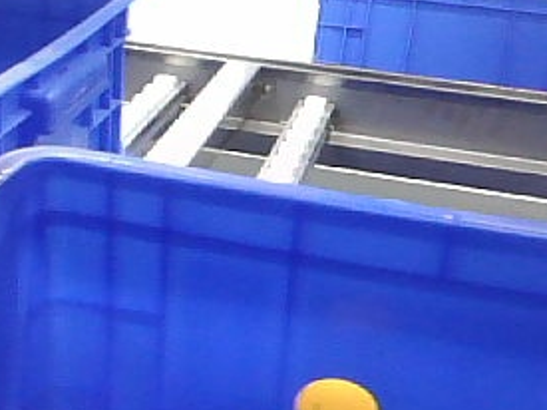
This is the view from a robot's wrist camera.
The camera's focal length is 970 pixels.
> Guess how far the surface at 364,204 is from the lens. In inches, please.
About 16.7 in
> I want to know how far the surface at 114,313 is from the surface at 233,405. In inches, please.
About 2.9 in
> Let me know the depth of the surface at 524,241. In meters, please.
About 0.413 m
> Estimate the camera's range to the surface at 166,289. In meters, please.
About 0.461 m
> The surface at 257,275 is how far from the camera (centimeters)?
About 44.6 cm
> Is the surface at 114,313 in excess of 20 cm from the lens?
Yes
